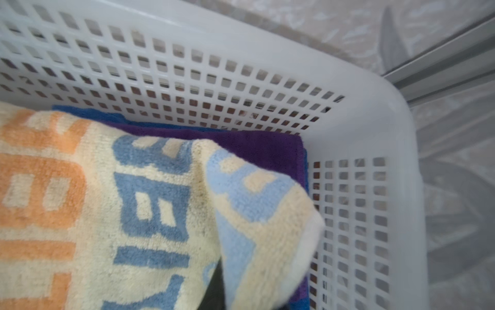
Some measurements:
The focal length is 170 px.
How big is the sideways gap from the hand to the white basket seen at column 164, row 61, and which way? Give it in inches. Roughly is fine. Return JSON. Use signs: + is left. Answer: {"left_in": 2}
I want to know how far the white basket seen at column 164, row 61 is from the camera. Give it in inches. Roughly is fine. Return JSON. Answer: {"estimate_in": 4}
